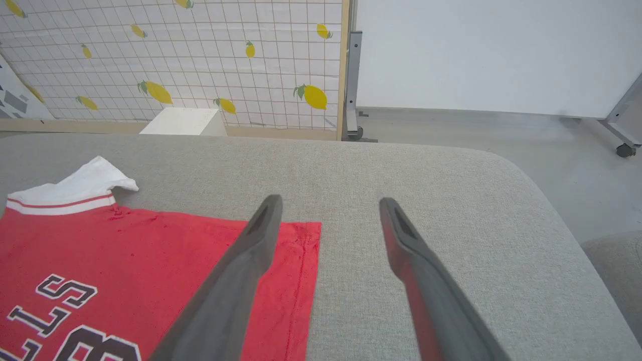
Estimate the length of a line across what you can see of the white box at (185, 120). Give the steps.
True span ~ 25.3 cm
Opposite edges: (152, 120), (222, 122)
Span in pixels = sqrt((222 - 152)**2 + (122 - 120)**2) = 70 px
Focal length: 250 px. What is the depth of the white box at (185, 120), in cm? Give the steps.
Depth = focal length * true span / span in pixels = 250 * 25.3 / 70 = 90.4 cm
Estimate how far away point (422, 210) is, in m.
0.33
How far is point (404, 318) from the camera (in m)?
0.23
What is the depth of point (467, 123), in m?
1.11
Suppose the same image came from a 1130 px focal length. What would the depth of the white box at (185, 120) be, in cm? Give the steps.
Depth = focal length * true span / span in pixels = 1130 * 25.3 / 70 = 408.4 cm
